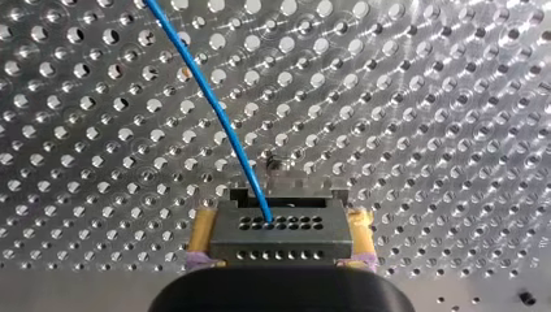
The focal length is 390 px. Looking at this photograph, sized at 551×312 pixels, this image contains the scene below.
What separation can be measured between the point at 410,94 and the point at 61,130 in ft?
0.742

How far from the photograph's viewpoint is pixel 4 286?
1.040 feet

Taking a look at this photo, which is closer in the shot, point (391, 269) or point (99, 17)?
point (99, 17)

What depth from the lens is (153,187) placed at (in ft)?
0.911

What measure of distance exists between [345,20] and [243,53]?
0.205 feet

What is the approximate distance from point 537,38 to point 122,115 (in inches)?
10.22

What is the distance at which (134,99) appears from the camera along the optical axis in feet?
0.812

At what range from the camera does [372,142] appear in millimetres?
267

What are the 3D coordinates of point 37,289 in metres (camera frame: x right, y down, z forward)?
(-0.195, 0.099, 0.319)

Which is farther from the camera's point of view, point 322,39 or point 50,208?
point 50,208

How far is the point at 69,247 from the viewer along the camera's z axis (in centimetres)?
30.0

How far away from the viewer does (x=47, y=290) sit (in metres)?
0.320

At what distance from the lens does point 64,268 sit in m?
0.309

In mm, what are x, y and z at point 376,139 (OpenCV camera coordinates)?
(67, -18, 265)

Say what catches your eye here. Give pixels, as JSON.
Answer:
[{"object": "cable", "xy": [217, 108]}, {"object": "black connector", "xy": [280, 230]}]

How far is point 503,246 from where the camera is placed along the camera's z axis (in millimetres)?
310

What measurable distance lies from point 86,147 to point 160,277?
12.0cm

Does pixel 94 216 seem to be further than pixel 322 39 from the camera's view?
Yes
